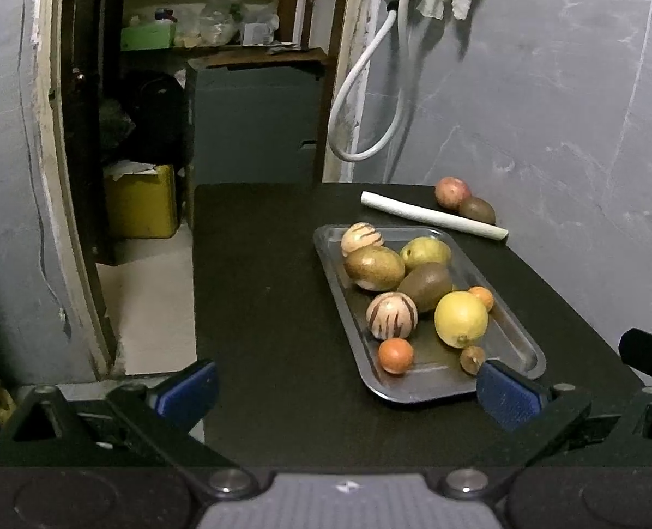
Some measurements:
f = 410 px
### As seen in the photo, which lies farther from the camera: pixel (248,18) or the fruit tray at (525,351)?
pixel (248,18)

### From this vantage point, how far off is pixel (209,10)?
1704 millimetres

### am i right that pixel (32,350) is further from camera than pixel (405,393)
yes

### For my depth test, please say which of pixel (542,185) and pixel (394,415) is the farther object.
pixel (542,185)

